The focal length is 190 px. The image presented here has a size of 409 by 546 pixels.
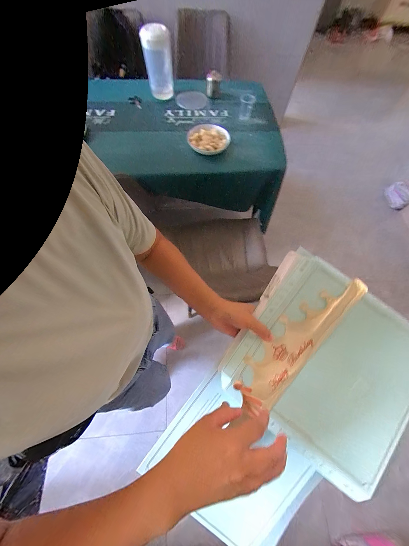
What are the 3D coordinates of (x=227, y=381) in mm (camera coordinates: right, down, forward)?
(39, 183, 327)

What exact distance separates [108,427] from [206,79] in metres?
1.97

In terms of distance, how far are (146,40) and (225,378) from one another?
1329 millimetres

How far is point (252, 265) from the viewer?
0.95m

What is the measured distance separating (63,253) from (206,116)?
1136mm

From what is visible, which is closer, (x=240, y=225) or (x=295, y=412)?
(x=295, y=412)

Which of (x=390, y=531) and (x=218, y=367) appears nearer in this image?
(x=218, y=367)

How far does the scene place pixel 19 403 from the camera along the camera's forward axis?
0.17 meters

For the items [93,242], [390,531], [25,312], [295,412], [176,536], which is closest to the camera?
[25,312]

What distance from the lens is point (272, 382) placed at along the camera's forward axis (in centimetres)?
32.5

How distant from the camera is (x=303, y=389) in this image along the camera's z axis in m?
0.33

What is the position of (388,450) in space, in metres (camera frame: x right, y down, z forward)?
(0.279, 0.269, 0.295)

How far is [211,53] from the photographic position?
48.14 inches

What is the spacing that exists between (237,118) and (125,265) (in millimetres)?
1143

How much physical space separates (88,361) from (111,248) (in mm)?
131

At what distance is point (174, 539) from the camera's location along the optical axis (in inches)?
37.55

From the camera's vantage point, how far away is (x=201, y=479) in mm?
196

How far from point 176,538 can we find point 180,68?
259.3cm

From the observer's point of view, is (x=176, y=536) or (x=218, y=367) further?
(x=176, y=536)

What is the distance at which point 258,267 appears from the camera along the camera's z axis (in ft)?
3.06

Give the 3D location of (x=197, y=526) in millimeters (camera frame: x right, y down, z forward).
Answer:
(-36, 1285, 984)

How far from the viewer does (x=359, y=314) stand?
0.35 metres

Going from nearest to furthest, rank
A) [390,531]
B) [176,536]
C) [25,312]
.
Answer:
[25,312] → [176,536] → [390,531]
